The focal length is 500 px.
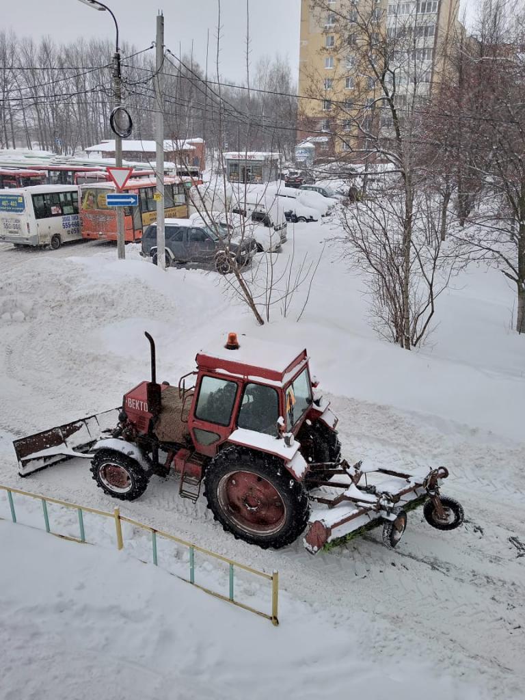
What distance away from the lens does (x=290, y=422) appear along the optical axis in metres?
5.30

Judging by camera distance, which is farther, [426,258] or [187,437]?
[426,258]

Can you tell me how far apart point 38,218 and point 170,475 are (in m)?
16.2

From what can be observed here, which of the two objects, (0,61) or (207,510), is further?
(0,61)

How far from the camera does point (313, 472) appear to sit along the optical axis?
5926mm

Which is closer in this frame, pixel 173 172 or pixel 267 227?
pixel 267 227

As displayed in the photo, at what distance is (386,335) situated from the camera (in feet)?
35.3

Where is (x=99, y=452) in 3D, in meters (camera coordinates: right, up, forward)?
(-1.96, -1.24, 5.96)

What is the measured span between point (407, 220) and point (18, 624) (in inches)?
336

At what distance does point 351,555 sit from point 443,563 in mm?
954

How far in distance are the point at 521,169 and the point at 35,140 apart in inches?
3127

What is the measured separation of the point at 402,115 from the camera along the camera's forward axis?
37.4 ft

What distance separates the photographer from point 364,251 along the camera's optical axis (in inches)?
385

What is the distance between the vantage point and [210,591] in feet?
15.3

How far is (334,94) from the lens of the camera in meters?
15.1

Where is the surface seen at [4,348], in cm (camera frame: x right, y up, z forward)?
(-526, 2, 1011)

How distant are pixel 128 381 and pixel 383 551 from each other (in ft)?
18.1

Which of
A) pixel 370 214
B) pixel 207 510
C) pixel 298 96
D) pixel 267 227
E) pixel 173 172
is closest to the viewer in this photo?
pixel 207 510

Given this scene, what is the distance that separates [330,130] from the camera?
14023 mm

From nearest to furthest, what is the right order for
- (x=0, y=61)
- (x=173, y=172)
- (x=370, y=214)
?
1. (x=370, y=214)
2. (x=173, y=172)
3. (x=0, y=61)

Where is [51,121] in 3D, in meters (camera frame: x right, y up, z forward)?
(-26.08, 28.28, 61.31)

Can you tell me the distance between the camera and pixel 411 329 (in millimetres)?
10766

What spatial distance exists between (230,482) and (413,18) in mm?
12262
